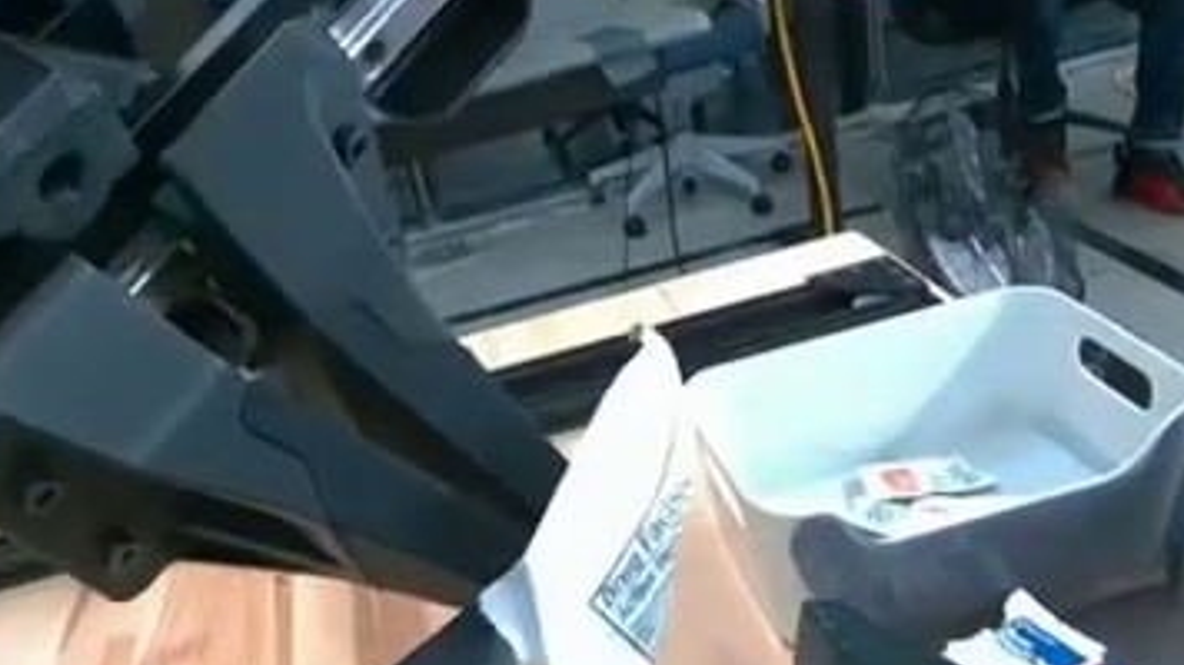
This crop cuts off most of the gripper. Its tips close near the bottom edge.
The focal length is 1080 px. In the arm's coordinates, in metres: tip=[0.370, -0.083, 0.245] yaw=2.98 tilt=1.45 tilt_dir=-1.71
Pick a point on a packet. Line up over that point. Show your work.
Packet: at (616, 570)
Spot straight below the gripper: below the picture
Error right in the picture ≈ -0.004 m
Error up in the picture ≈ 0.008 m
Picture right, in the arm's axes = (cos(yaw), sin(yaw)) = (cos(2.98), sin(2.98)) = (-0.987, 0.161)
Picture up, in the arm's axes = (-sin(yaw), cos(yaw)) = (-0.161, -0.987)
Move = error right × picture right + error up × picture up = -0.004 × (-0.987, 0.161) + 0.008 × (-0.161, -0.987) = (0.003, -0.009) m
Goal = tip + move = (0.370, -0.083) + (0.003, -0.009) = (0.373, -0.092) m
Distance to move = √(0.003² + (-0.009)²) = 0.009 m
Already lined up (within 0.02 m)? 0.009 < 0.02, so yes
